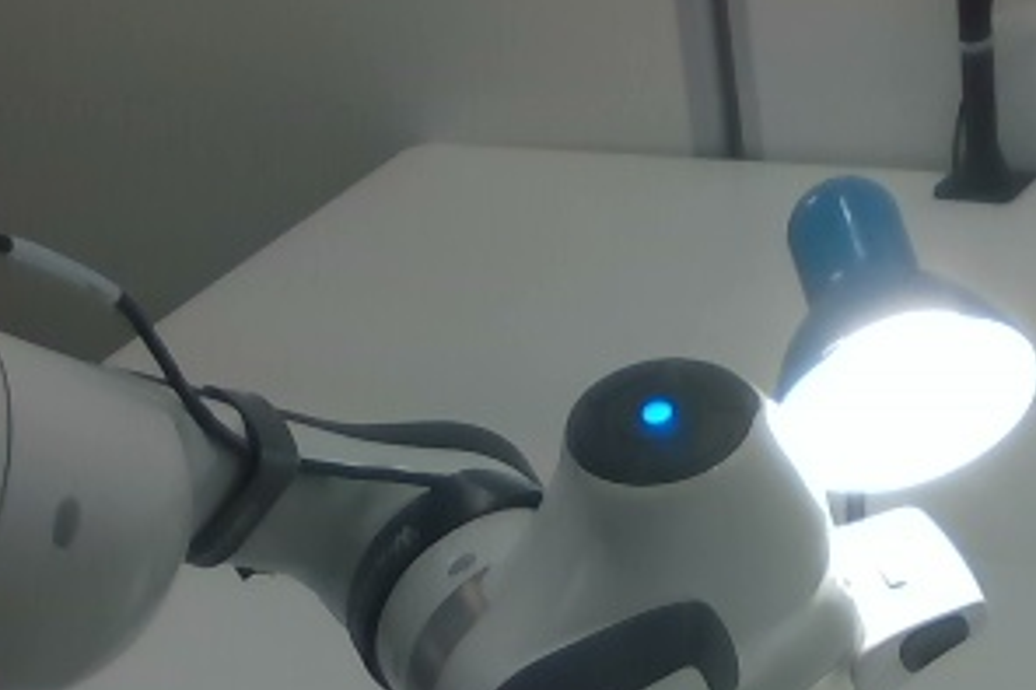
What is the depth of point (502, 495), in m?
0.823
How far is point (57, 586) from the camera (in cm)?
60.6
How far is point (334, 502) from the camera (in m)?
0.811
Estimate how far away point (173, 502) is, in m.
0.637
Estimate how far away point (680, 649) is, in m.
0.772
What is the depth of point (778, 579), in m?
0.789
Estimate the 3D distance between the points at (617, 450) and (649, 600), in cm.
5.6
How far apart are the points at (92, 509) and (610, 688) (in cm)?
21.9
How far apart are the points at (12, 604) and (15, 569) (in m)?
0.011
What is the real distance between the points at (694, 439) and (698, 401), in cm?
2.0
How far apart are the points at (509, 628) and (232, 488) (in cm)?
11.3
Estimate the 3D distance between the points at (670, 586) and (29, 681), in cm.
23.8
